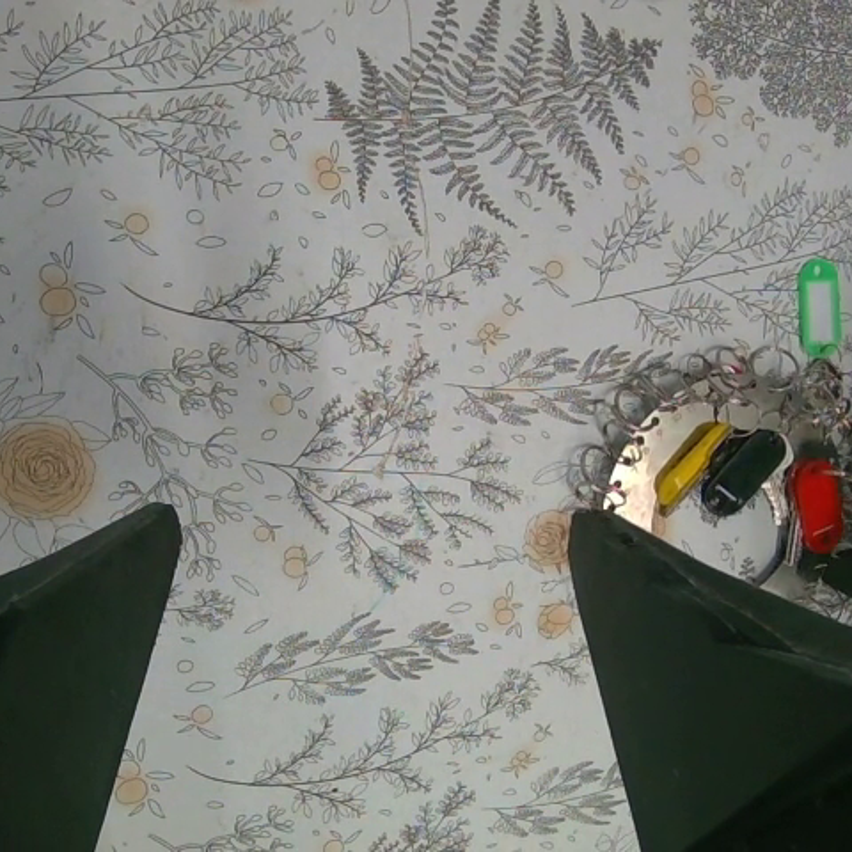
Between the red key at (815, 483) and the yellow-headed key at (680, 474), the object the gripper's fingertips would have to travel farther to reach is the red key.
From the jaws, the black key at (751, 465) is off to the right as seen in the photo.
